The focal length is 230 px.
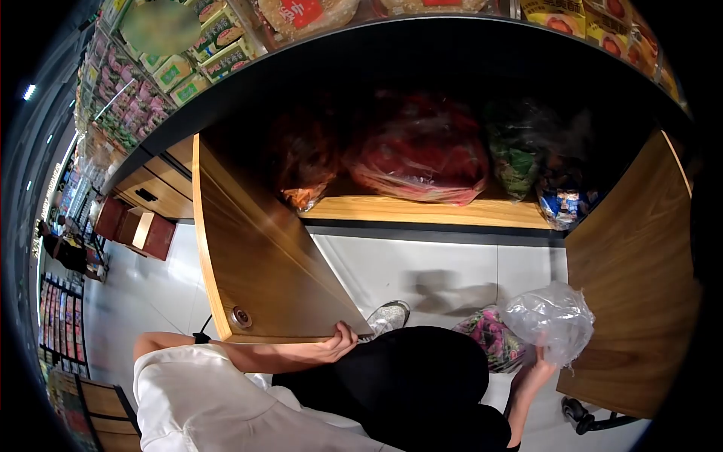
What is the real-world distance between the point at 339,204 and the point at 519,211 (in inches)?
20.66

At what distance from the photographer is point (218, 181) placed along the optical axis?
289 millimetres

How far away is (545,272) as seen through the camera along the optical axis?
0.509m

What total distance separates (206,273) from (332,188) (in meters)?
0.616

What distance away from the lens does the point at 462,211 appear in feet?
1.835

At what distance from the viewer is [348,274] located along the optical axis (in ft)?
2.374

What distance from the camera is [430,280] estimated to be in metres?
0.634

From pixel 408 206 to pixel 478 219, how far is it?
195mm

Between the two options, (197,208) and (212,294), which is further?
(197,208)

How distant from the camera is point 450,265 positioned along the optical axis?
2.090ft

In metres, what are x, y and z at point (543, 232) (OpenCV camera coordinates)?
(0.501, 0.014, 0.468)

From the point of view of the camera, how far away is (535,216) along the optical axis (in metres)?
0.487

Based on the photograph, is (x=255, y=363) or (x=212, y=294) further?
(x=255, y=363)

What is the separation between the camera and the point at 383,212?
24.90 inches

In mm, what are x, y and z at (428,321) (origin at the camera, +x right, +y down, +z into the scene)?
(194, 251, 563)

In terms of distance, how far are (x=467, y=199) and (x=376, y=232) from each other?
267 mm

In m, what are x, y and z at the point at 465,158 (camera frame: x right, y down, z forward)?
(0.254, -0.158, 0.479)

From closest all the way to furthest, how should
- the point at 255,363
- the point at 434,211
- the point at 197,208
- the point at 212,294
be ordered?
the point at 212,294
the point at 197,208
the point at 255,363
the point at 434,211

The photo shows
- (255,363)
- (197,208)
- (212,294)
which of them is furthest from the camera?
(255,363)

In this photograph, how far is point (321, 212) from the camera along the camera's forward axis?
69.8cm

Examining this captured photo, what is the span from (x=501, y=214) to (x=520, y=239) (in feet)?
0.284

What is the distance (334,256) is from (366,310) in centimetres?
21.8
